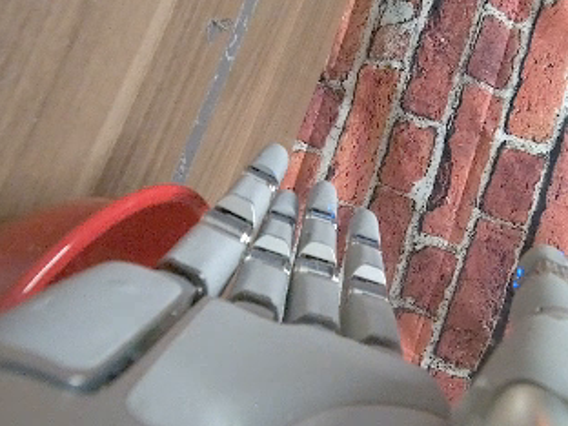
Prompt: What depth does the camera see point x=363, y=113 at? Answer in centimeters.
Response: Approx. 54.3 cm.

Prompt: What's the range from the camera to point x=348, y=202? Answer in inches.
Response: Approx. 21.6 in.

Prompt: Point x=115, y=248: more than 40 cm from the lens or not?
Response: No.

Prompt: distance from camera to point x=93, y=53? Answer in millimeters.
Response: Approx. 182 mm.

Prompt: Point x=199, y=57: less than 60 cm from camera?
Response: Yes.

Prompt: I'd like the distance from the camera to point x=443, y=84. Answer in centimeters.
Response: Approx. 50.5 cm.

